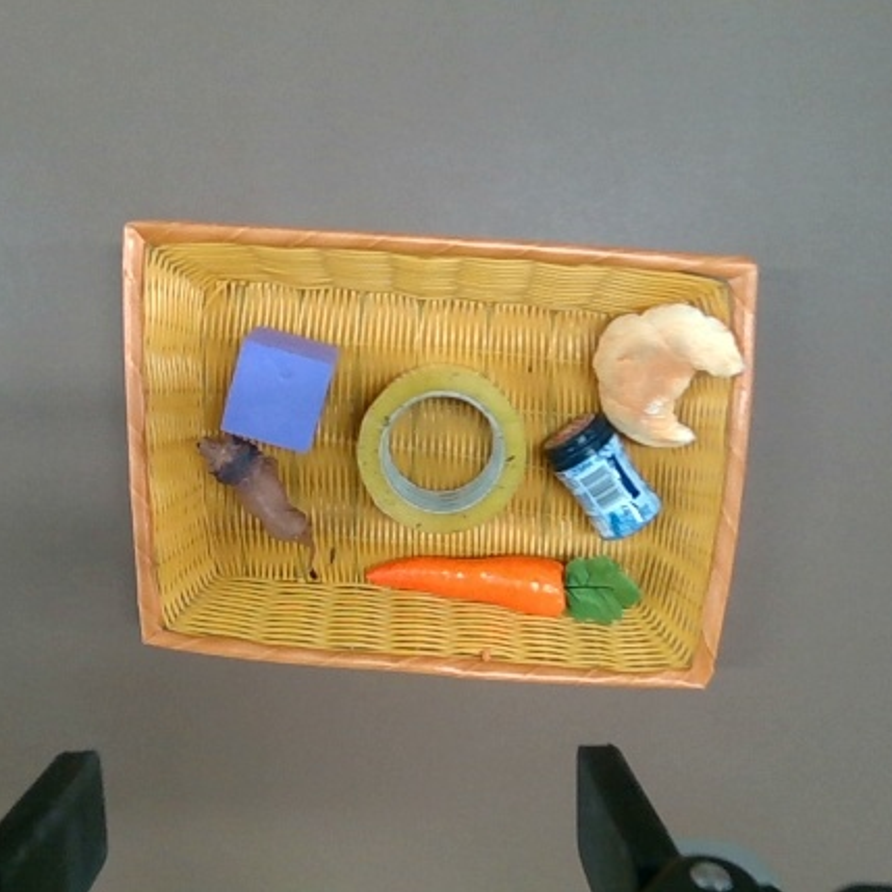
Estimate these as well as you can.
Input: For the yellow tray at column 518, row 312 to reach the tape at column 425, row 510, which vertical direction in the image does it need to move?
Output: down
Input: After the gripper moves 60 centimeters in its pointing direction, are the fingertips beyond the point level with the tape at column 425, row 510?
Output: Yes
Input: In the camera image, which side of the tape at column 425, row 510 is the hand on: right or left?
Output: left
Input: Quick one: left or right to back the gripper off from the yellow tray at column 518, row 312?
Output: left
